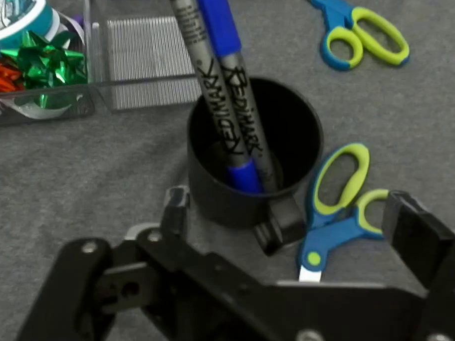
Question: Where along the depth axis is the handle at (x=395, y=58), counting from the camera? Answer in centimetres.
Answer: 37.1 cm

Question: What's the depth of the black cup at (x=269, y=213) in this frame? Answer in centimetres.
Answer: 22.9 cm

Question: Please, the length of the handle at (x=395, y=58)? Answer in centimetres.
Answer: 7.7 cm

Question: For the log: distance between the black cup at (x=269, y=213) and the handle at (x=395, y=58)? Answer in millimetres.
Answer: 246 mm

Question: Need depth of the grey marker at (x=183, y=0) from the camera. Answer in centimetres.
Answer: 18.9 cm

